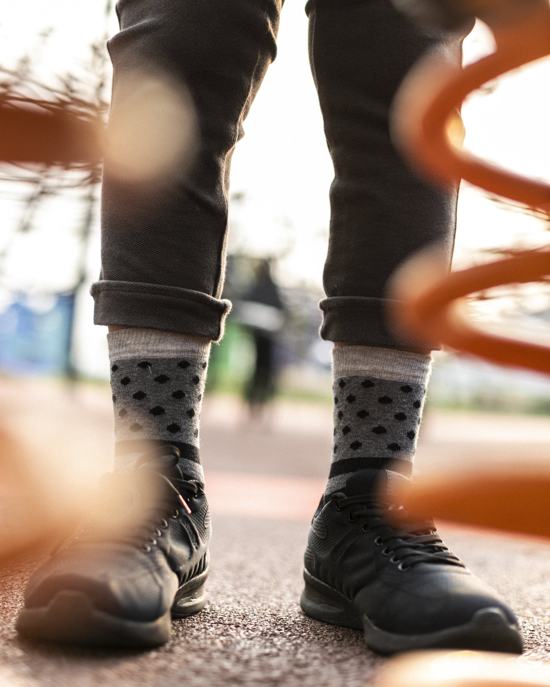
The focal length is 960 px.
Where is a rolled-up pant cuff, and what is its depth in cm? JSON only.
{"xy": [159, 308], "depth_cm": 91.6}
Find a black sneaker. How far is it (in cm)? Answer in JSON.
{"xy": [397, 576], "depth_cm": 83.9}
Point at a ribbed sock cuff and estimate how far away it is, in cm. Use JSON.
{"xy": [154, 344], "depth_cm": 92.7}
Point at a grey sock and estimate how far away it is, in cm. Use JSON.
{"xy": [158, 394], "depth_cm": 92.7}
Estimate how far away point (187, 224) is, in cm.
93.0
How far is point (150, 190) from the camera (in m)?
0.93
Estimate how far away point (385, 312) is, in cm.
95.2
